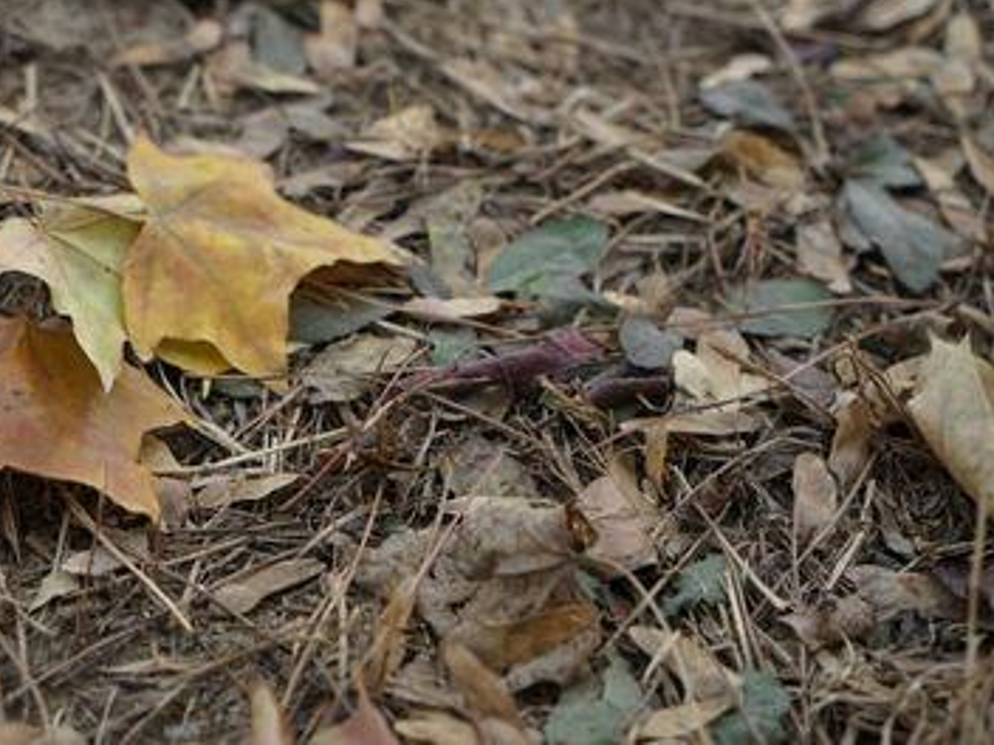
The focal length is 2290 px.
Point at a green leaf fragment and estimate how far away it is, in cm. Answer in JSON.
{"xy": [552, 261], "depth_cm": 79.2}
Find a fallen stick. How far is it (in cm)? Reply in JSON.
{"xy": [515, 365], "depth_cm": 73.7}
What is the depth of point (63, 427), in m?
0.691
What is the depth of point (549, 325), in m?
0.766
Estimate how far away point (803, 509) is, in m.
0.714
